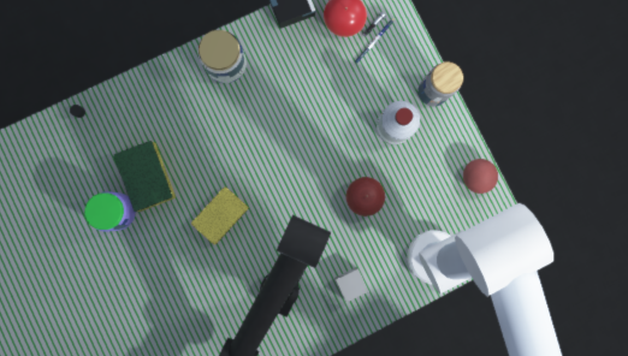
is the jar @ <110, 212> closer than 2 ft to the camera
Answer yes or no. no
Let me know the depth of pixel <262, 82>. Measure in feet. 4.4 ft
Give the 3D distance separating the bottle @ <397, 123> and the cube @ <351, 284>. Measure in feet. 1.0 ft
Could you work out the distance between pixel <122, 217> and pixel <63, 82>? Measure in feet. 3.9 ft
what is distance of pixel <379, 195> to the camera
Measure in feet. 4.2 ft
